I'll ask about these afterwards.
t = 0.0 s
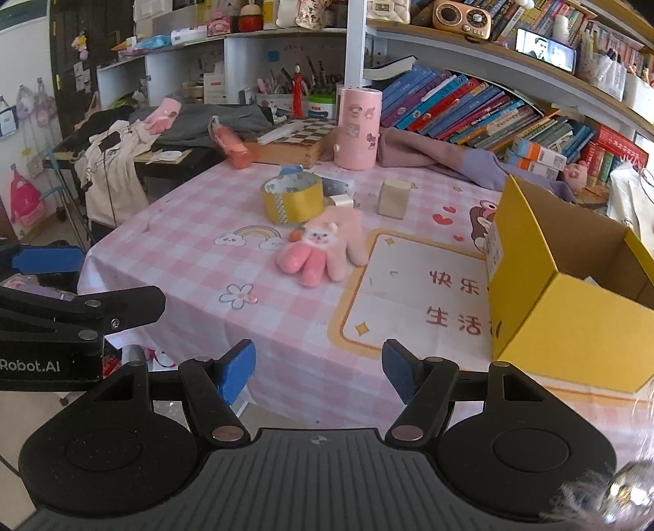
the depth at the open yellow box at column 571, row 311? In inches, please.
7in
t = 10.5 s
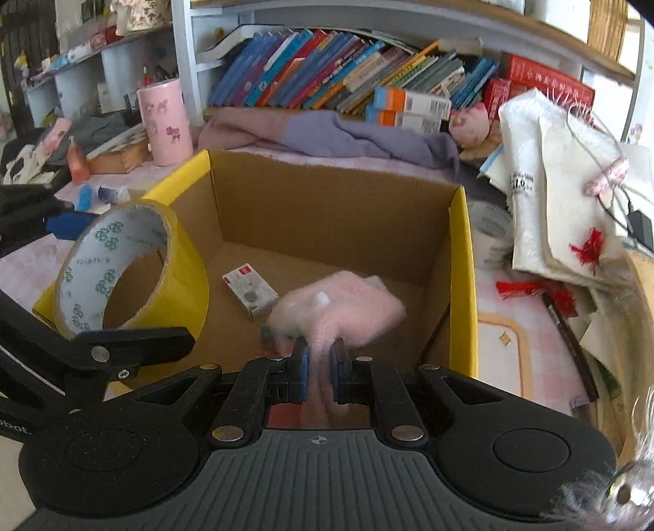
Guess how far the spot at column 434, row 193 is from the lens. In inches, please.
9in
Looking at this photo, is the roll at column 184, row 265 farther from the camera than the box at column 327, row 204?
No
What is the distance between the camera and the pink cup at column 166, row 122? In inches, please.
18in
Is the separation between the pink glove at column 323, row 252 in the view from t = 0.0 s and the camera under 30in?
Yes
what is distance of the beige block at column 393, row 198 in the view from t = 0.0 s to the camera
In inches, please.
17in
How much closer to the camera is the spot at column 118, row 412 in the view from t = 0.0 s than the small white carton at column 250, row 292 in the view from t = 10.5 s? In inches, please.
8in
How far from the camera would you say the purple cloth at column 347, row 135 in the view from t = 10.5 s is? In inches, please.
20in
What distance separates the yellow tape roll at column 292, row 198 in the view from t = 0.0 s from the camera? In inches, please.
15in
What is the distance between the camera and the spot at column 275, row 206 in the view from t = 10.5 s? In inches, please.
11in
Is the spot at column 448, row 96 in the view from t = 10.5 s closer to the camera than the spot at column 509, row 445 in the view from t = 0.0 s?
No
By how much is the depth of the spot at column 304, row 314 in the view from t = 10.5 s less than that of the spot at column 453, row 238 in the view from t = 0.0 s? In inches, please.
11in
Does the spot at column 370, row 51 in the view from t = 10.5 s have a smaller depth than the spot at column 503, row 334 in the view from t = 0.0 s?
No
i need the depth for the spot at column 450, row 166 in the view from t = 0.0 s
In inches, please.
23in
